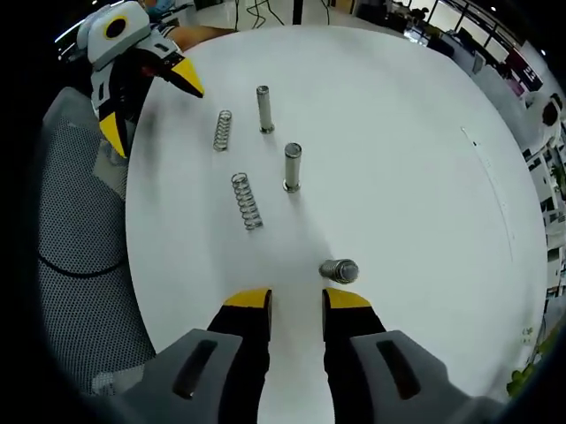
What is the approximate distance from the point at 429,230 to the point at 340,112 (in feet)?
0.587

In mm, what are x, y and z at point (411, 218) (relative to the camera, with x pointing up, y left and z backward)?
(-9, -130, -169)

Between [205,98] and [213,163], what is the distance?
127mm

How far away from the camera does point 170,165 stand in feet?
0.603

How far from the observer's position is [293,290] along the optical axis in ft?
0.484

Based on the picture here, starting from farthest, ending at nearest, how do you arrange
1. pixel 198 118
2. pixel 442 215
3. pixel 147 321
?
pixel 198 118, pixel 442 215, pixel 147 321

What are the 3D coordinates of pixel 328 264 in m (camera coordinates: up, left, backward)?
(-0.043, -0.031, -0.141)

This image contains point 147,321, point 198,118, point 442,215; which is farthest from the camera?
point 198,118

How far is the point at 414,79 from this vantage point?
0.267 meters

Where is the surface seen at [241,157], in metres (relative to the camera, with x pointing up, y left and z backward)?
(0.055, 0.050, -0.186)

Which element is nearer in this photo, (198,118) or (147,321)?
(147,321)

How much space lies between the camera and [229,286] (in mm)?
147

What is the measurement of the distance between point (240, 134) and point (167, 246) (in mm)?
144

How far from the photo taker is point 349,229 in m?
0.165

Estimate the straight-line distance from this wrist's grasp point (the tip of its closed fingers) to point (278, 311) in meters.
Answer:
0.032

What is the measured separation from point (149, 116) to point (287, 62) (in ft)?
0.832

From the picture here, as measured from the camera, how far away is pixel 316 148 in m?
0.191

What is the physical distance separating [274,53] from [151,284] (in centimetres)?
41.2

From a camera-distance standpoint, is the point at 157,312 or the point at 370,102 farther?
the point at 370,102

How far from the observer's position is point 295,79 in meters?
0.232

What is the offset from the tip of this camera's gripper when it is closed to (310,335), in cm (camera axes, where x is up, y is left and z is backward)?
(-4.6, -1.4, -0.9)

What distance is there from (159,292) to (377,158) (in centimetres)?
27.4

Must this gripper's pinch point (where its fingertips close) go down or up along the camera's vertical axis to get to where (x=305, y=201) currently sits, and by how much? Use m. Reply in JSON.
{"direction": "up", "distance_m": 0.069}

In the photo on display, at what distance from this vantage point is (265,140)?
0.193m

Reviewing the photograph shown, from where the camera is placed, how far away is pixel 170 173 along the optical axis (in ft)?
0.593

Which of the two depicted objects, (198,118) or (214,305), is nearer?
(214,305)

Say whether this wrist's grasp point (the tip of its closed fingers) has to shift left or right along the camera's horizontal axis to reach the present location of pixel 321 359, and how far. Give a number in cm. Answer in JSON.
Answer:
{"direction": "right", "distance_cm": 2.4}
